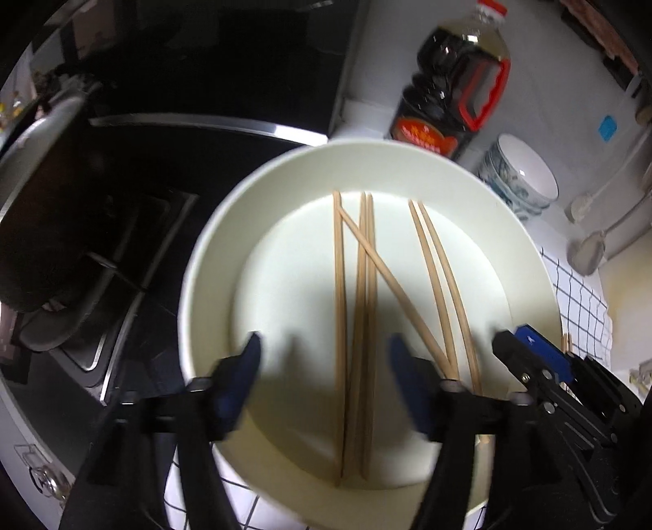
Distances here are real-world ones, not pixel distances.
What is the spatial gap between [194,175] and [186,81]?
0.161 meters

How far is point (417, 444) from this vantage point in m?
0.147

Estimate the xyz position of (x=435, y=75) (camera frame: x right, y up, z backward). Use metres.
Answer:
(0.106, 0.192, -0.169)

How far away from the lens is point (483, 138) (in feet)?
0.935

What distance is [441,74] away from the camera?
0.543 ft

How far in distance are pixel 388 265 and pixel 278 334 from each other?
0.105m

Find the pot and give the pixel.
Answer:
(44,195)

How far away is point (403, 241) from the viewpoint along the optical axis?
21.7 centimetres

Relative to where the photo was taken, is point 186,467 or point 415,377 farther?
point 415,377

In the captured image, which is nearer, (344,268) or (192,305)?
(192,305)

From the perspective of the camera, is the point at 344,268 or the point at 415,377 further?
the point at 344,268

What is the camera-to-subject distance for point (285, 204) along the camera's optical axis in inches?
7.68

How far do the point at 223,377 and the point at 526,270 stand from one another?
0.853ft

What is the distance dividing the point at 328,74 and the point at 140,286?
0.940 feet

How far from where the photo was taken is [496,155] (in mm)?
234

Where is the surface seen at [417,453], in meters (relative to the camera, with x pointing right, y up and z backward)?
(0.069, -0.136, -0.144)

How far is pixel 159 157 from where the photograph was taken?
0.835 ft

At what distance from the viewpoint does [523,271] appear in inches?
7.54
